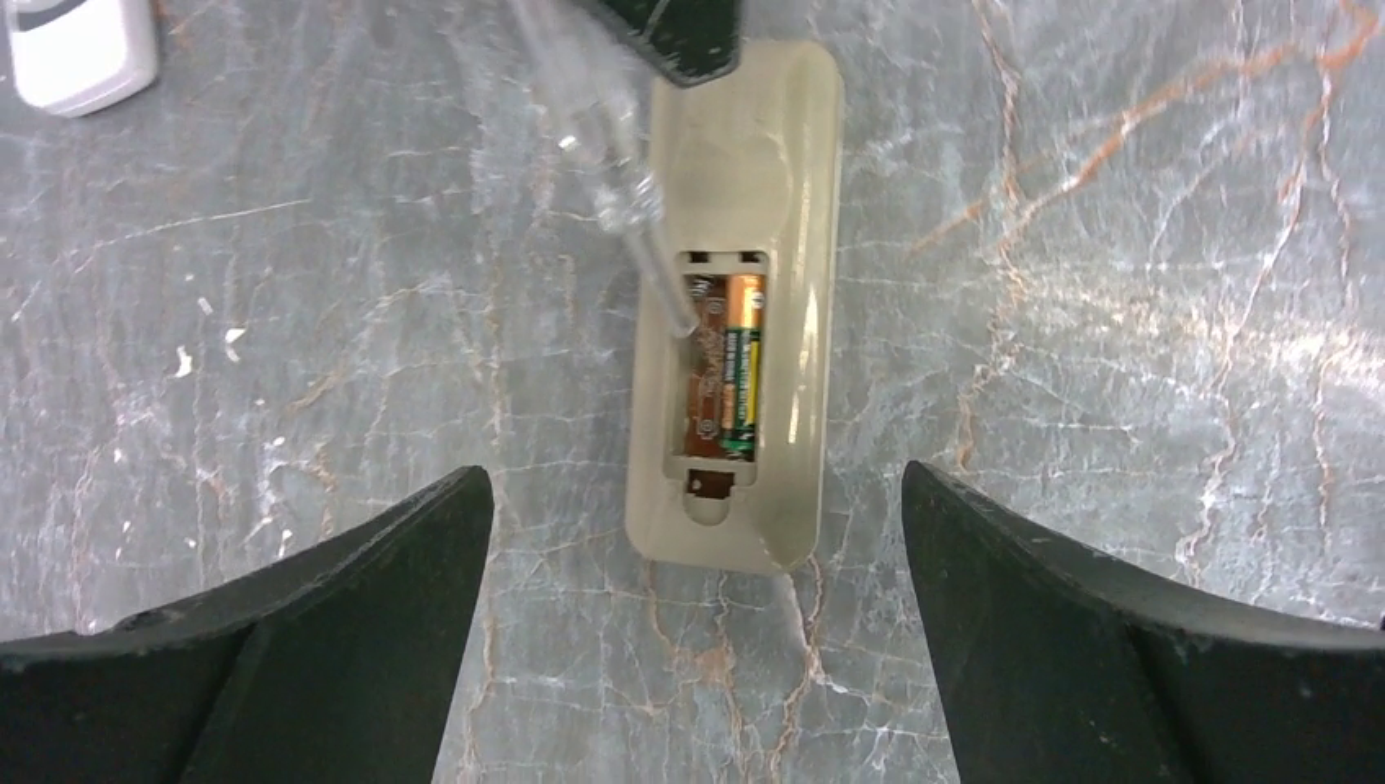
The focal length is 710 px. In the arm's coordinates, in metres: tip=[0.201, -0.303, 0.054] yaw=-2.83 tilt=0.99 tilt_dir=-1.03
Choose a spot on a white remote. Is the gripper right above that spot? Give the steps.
White remote: at (84, 48)
Going straight down, the gripper lands at: (725, 476)
Offset right in the image: about -0.236 m
Offset up in the image: about 0.148 m
Image right, in the arm's axes = (cos(yaw), sin(yaw)) = (cos(-2.83), sin(-2.83)) = (-0.952, -0.307)
Image up, in the arm's axes = (-sin(yaw), cos(yaw)) = (0.307, -0.952)
Move = offset right * image right + offset up * image up = -0.236 * (-0.952, -0.307) + 0.148 * (0.307, -0.952) = (0.270, -0.068) m
New position = tip + move = (0.201, -0.303) + (0.270, -0.068) = (0.471, -0.371) m
Length of the move = sqrt(0.270^2 + (-0.068)^2) = 0.278 m
Lined up (within 0.02 m)? 0.278 >= 0.02, so no
